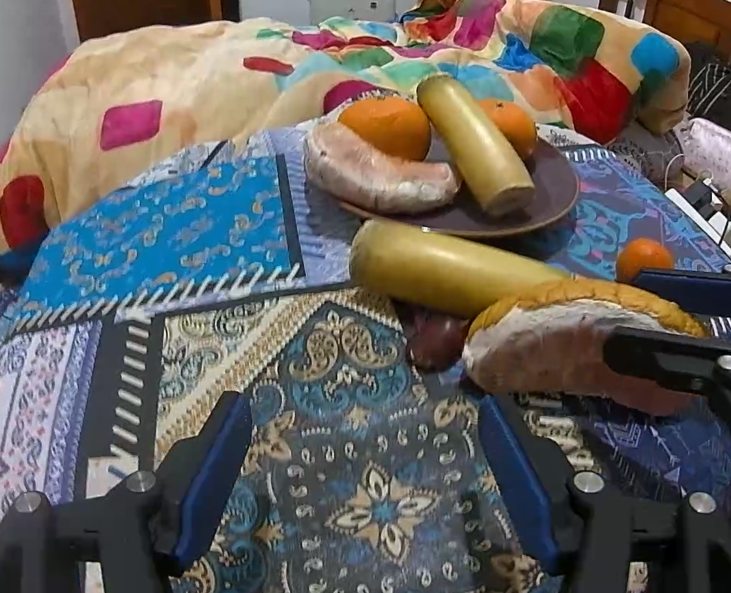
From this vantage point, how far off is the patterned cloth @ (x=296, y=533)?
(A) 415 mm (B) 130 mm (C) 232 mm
B
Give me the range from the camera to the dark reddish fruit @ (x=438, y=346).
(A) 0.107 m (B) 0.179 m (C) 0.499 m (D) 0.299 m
B
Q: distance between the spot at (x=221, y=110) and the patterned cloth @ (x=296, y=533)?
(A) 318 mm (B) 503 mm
B
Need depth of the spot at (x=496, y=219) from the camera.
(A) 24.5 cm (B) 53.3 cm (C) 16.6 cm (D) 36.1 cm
A
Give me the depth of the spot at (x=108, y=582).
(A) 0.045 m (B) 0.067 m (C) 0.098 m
A
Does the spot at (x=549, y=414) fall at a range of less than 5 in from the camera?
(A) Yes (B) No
B
